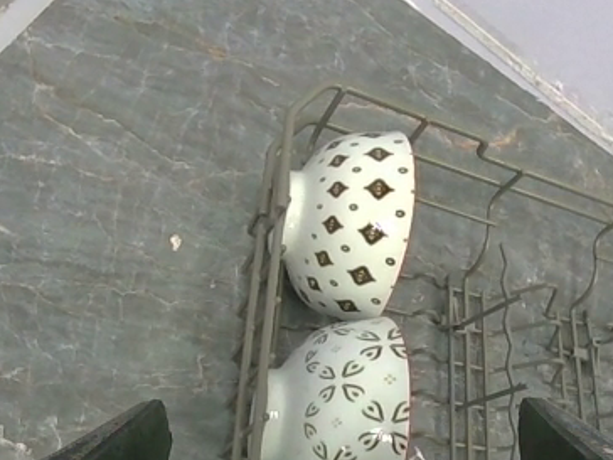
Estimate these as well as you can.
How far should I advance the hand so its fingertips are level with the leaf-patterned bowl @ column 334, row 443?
6.4 centimetres.

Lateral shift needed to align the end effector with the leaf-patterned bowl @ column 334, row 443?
Left: 0.4 centimetres.

